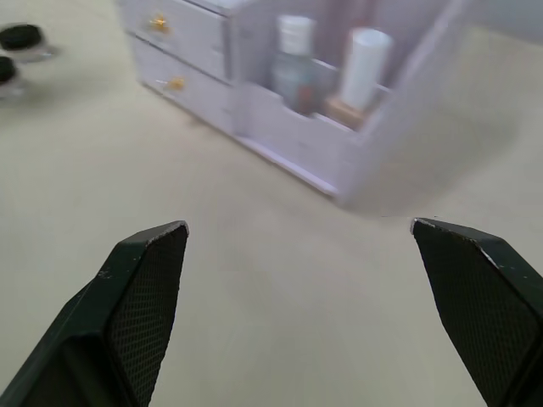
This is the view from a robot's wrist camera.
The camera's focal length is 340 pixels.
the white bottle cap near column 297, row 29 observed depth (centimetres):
22.6
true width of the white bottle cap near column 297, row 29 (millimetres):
23
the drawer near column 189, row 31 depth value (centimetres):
26.4
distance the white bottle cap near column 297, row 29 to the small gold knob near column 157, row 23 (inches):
5.2
